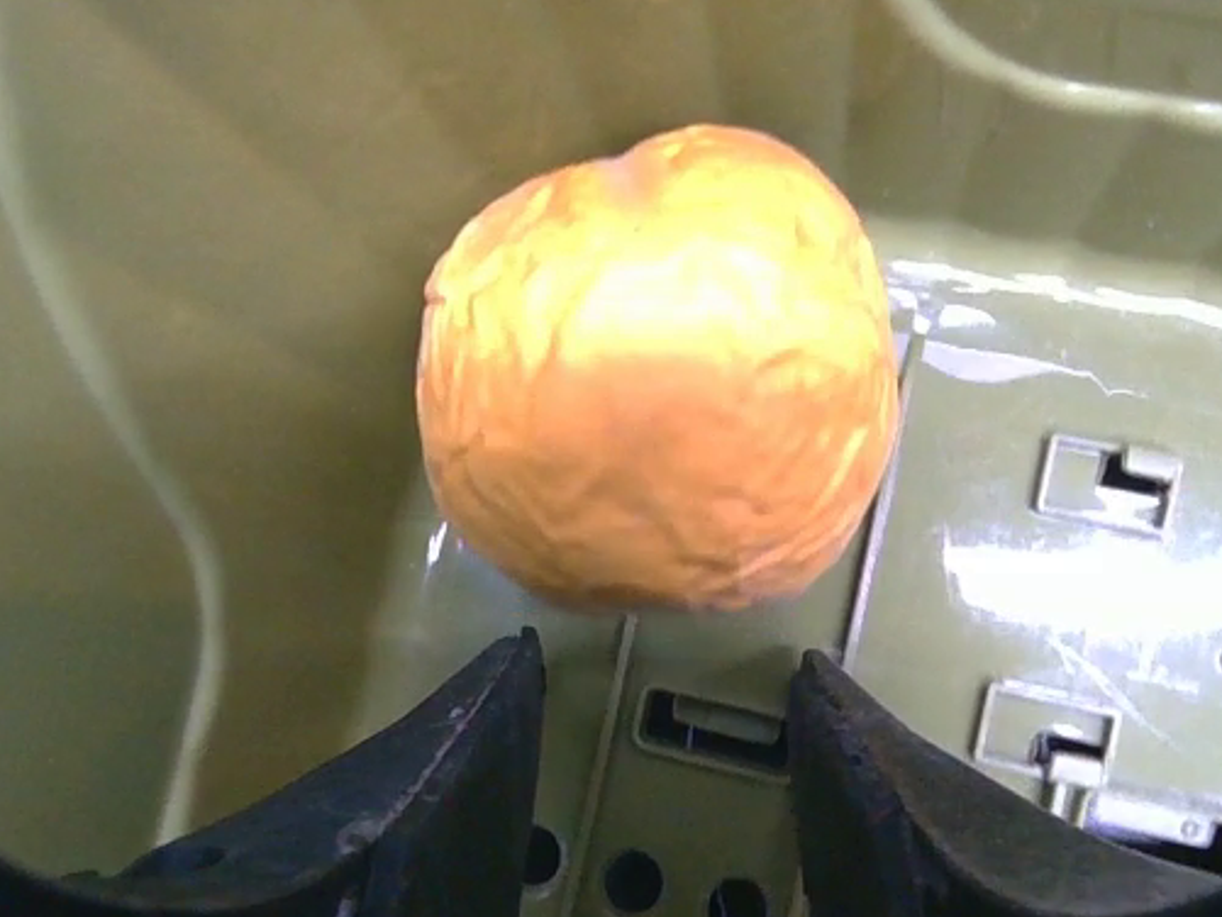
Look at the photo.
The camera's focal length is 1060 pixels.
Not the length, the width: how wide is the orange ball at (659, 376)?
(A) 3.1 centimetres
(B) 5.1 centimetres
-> B
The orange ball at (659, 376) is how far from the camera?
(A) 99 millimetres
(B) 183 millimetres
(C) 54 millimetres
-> A
